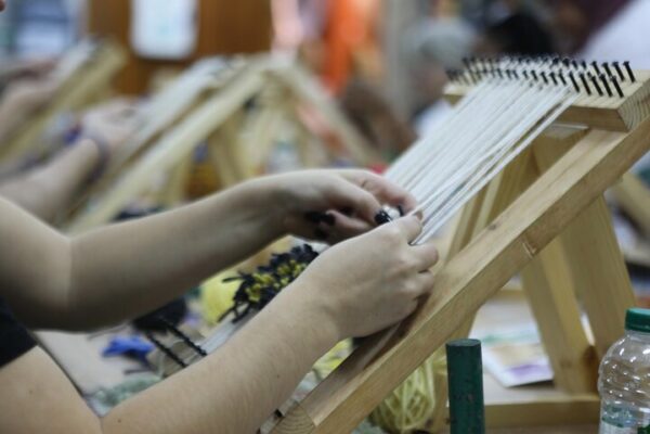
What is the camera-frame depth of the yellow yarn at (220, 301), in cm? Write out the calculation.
Edges: (236, 273), (201, 312)
Real span across the view ≈ 6.0 cm
Span in the image = √((236 - 201)² + (312 - 273)²) = 52 px
Focal length ≈ 1330 px
Depth = focal length × real span / span in the image = 1330 × 6.0 / 52 = 153.5 cm
